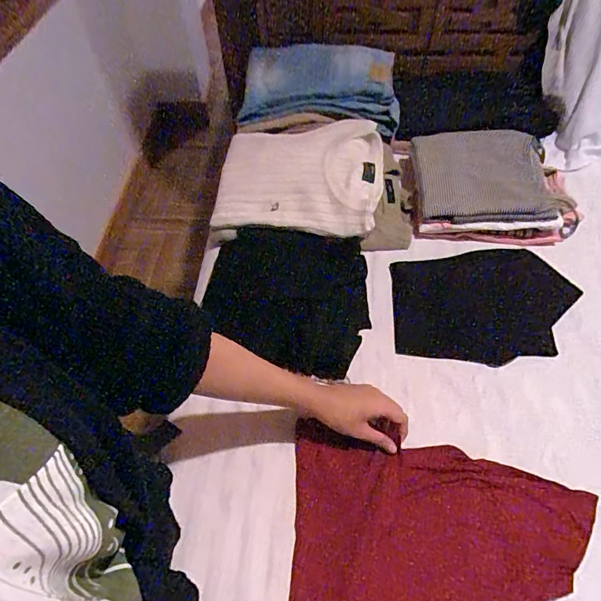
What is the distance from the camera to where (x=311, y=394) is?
0.492 meters

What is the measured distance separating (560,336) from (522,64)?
544 millimetres

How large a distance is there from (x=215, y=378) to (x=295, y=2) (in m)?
0.796

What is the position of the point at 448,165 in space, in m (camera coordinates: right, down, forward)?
(0.292, -0.266, 0.856)

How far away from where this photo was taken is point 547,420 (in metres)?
0.547

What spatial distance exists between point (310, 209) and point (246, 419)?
1.151 feet

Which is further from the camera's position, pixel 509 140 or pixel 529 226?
pixel 509 140

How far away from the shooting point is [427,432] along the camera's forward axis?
1.808ft

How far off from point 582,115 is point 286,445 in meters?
0.765

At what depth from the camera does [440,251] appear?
71.3cm

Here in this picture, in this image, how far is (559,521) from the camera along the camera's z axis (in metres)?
0.483

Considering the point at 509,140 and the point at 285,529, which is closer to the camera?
the point at 285,529

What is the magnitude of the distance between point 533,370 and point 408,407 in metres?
0.181

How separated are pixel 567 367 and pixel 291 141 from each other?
1.820 ft

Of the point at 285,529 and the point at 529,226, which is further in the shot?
the point at 529,226

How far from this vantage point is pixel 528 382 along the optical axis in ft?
1.896

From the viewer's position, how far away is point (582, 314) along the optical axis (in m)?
0.629

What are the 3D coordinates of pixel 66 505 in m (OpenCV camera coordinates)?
(-0.110, 0.097, 0.205)

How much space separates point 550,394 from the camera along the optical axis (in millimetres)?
568

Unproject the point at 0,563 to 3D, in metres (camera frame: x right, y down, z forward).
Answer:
(-0.123, 0.107, 0.178)

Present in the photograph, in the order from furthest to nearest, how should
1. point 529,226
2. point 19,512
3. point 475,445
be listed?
point 529,226, point 475,445, point 19,512

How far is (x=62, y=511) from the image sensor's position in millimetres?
202

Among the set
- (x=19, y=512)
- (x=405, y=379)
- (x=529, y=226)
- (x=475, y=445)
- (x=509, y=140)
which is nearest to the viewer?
(x=19, y=512)
